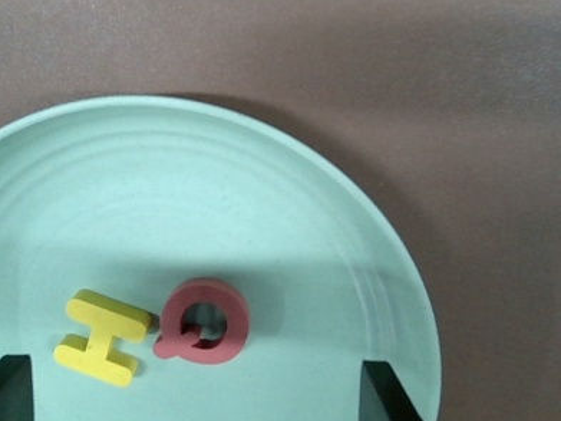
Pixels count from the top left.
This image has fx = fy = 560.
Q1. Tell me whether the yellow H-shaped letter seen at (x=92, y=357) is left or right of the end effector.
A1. For the yellow H-shaped letter seen at (x=92, y=357), it's left.

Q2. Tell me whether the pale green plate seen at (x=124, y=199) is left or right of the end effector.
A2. For the pale green plate seen at (x=124, y=199), it's left.

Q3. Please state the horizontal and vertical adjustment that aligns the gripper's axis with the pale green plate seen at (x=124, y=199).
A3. The alignment correction needed for the pale green plate seen at (x=124, y=199) in gripper coordinates is 1.2 inches left and 2.0 inches up.

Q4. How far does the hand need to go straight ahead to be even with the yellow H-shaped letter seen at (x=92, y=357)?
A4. Approximately 1.8 inches.

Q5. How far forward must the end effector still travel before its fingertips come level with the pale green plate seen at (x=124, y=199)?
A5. 1.7 inches from the fingertips.

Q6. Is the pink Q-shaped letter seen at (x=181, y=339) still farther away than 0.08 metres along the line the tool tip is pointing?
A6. No

